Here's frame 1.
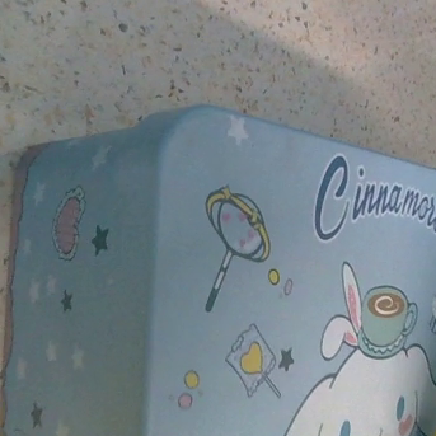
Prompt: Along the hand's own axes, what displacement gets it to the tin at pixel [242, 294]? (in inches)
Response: right by 0.0 / up by 0.3 / forward by 0.9

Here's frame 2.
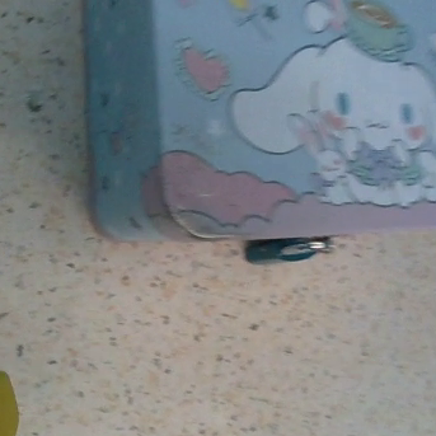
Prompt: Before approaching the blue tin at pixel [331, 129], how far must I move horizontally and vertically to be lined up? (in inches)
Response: right by 1.3 / up by 0.9

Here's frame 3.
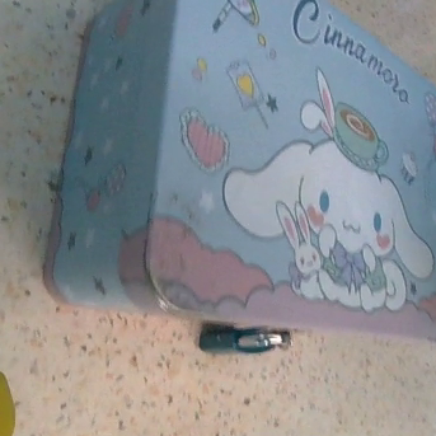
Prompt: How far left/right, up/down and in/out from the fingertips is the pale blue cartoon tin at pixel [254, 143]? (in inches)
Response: right by 0.2 / up by 0.9 / forward by 3.3

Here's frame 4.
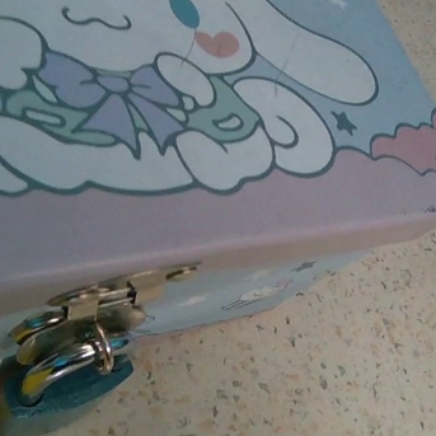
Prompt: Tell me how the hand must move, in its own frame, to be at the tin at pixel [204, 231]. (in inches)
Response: left by 0.2 / up by 1.6 / back by 0.3

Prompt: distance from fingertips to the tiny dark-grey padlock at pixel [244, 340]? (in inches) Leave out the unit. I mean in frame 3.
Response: 4.7

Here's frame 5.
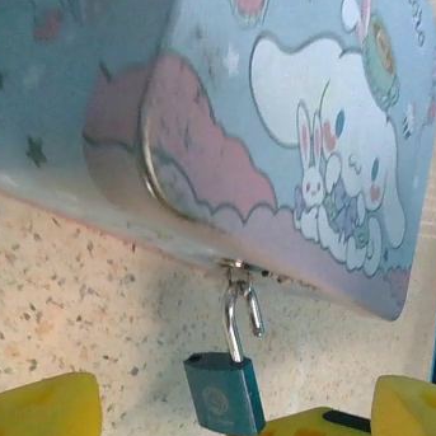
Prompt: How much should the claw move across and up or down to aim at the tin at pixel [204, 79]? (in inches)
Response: left by 0.2 / up by 2.1

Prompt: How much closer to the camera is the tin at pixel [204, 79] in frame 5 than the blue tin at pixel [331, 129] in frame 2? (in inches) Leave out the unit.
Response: 3.2

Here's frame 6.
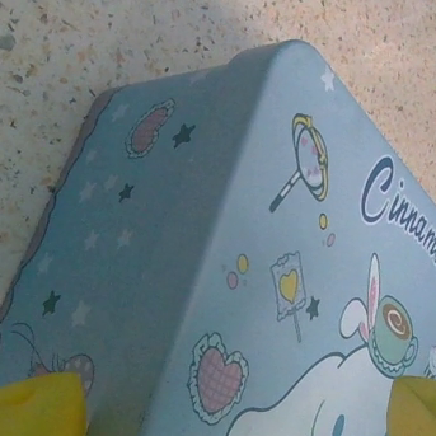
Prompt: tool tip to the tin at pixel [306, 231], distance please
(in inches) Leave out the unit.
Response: 1.7

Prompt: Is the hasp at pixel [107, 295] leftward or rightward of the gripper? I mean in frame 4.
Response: left

